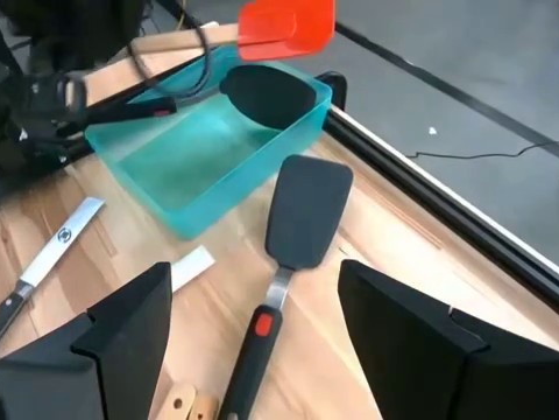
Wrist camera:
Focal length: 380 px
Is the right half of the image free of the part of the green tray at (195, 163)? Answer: yes
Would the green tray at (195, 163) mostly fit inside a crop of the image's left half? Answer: yes
